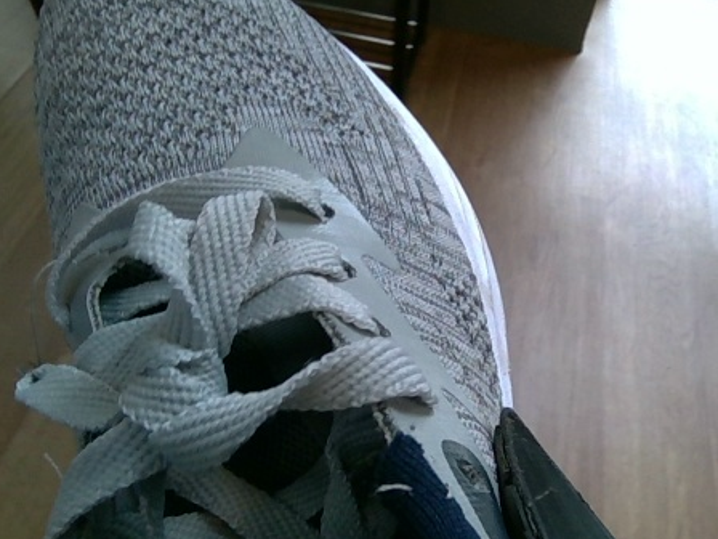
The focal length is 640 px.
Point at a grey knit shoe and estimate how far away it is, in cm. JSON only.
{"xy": [281, 395], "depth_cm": 7.4}
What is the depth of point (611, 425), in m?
0.646
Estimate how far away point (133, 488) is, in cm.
8.2
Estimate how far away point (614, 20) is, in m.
1.113
